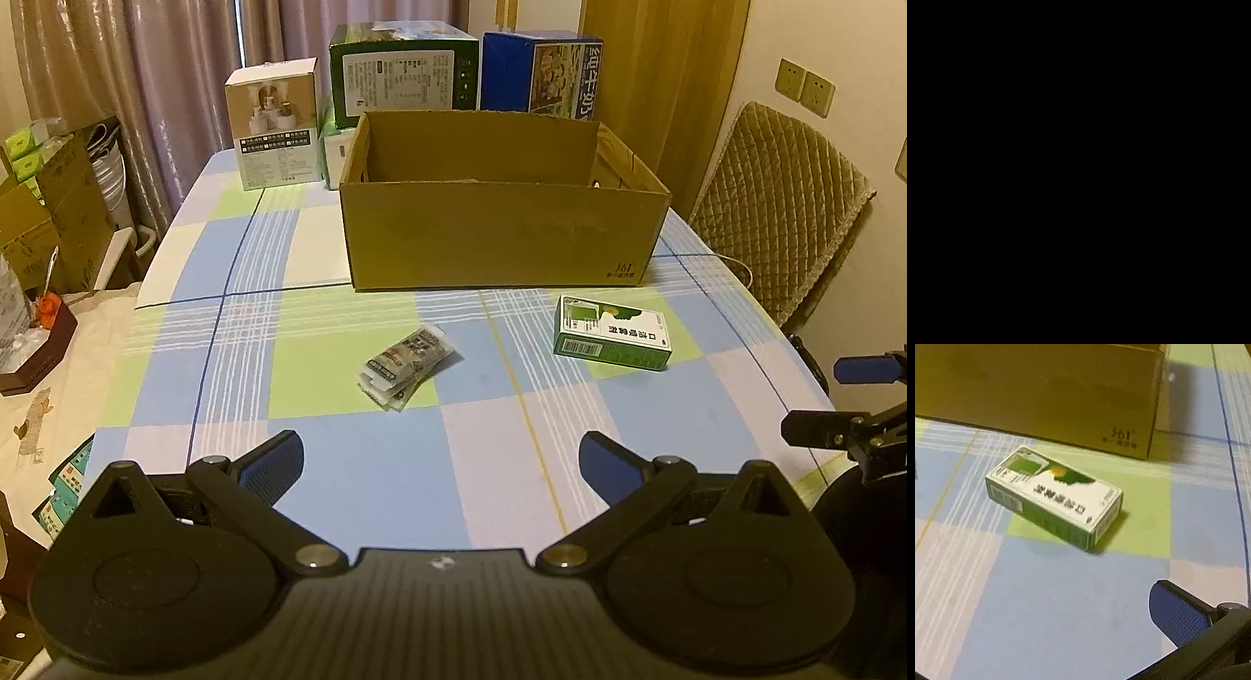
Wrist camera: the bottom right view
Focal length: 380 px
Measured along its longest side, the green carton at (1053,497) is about 4.7 in.
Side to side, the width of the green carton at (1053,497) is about 2.4 in.
